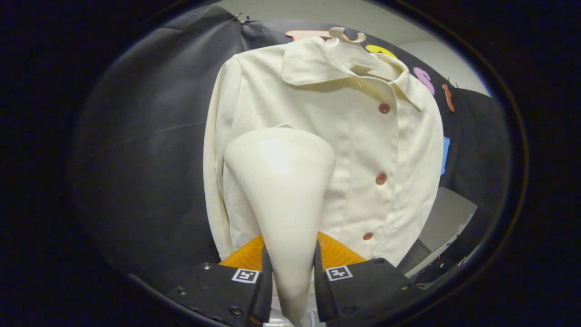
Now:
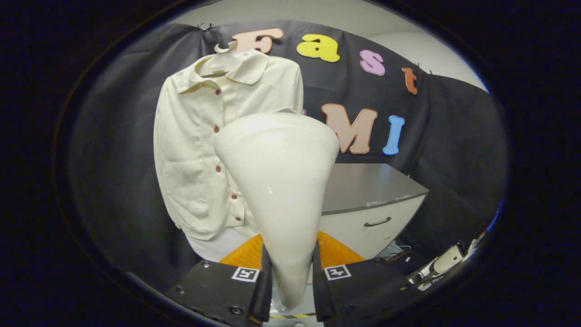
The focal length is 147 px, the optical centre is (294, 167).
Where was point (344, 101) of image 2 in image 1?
hidden
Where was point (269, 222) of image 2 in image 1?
moved
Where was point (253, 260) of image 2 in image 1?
on the gripper
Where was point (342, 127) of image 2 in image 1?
hidden
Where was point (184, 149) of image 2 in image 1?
[361, 200]
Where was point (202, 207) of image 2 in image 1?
hidden
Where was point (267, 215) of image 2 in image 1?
moved
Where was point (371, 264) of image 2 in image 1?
on the gripper
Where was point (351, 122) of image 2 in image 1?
hidden
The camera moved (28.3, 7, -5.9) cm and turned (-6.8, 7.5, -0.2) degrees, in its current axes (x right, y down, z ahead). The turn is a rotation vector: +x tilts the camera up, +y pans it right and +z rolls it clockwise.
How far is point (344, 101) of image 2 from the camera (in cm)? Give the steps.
Match in image 1: hidden, so can't triangulate
Depth by eye: about 60.1 cm
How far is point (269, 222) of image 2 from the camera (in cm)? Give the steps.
Match in image 1: it moved, so can't triangulate
Depth by eye: about 9.6 cm
